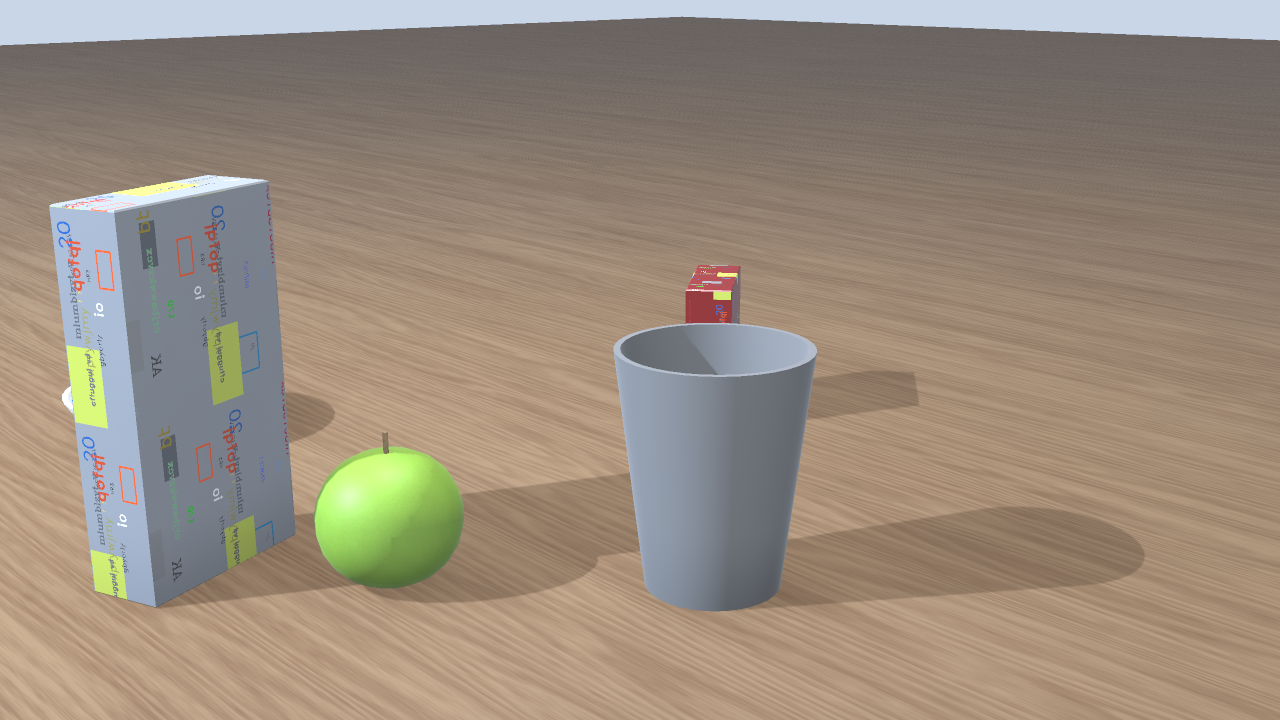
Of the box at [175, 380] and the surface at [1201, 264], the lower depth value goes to the box at [175, 380].
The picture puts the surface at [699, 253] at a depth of 140.3 cm.
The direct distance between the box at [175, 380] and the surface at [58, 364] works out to 44.7 cm.
